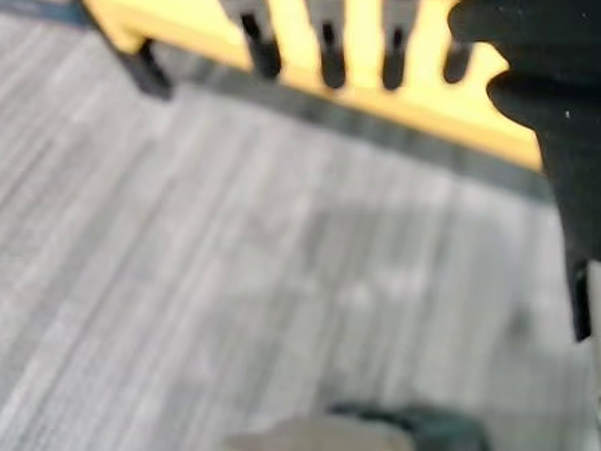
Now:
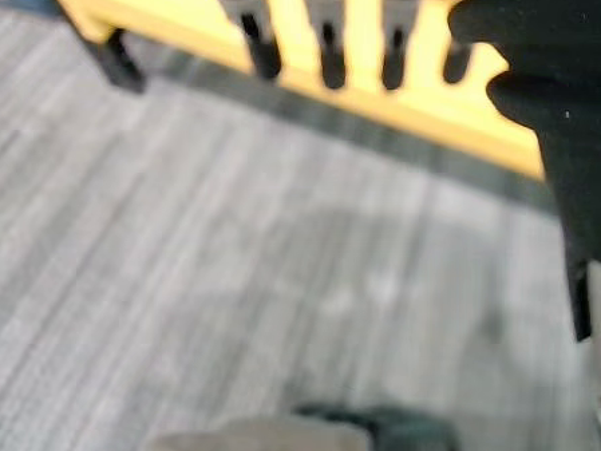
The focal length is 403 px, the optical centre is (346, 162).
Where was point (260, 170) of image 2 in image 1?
[286, 173]
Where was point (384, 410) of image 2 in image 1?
[416, 408]
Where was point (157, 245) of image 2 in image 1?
[189, 248]
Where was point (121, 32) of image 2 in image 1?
[150, 42]
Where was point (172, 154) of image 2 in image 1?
[200, 159]
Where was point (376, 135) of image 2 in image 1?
[398, 136]
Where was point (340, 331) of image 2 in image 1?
[370, 330]
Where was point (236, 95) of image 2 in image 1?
[261, 100]
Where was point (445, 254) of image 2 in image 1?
[471, 254]
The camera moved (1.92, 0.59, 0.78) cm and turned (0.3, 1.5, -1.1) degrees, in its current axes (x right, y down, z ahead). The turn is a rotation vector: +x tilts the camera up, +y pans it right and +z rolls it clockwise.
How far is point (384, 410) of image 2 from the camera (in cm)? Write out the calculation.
Same point in image 1: (416, 408)
Lens distortion: small
Corrected for the turn = (416, 408) rotated by (-0.3, -1.5, 1.1) degrees = (401, 411)
Disparity in x = 401 - 384 = 17 px
Pixels from centre = 401 - 346 = 55 px
Depth = (focal length * move right - pixels from centre * move ahead) / disparity = (403 * 1.92 - 55 * 0.78) / 17 = (773.76 - 42.9) / 17 = 730.86 / 17 = 43.0 cm
